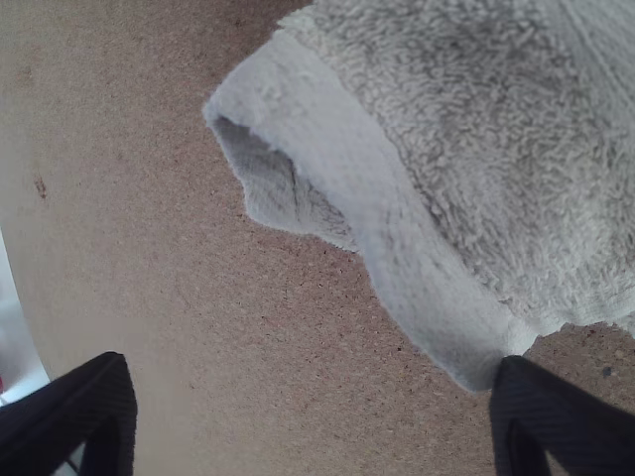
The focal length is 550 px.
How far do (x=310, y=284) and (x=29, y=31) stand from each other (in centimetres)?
22.0

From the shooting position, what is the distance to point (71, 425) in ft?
0.231

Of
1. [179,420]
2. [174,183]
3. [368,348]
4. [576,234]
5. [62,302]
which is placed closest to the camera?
[576,234]

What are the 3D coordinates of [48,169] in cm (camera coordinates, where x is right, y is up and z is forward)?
(-15.5, 4.6, 26.7)

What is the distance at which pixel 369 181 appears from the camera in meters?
0.093

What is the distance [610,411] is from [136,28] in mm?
198

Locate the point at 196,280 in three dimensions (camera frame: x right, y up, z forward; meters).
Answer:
(-0.051, -0.012, 0.213)

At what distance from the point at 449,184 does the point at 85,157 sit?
0.200 metres

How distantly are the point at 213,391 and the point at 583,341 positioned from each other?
0.169 m

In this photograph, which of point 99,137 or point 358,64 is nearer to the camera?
point 358,64

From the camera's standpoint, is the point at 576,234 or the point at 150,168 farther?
the point at 150,168

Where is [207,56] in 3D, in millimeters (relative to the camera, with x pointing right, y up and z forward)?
(-39, 64, 167)

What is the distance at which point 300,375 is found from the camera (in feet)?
0.646

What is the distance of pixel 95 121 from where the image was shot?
0.726 ft

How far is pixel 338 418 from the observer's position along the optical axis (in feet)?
0.634

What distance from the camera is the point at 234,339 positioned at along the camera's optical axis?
213mm

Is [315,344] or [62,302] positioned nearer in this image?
[315,344]

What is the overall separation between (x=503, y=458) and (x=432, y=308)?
0.032 metres

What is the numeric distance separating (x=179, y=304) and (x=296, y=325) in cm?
6.7

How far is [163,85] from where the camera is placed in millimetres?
185

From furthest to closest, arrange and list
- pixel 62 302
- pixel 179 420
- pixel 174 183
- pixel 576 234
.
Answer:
1. pixel 62 302
2. pixel 179 420
3. pixel 174 183
4. pixel 576 234

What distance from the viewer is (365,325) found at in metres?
0.168

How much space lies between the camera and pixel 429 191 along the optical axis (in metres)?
0.095
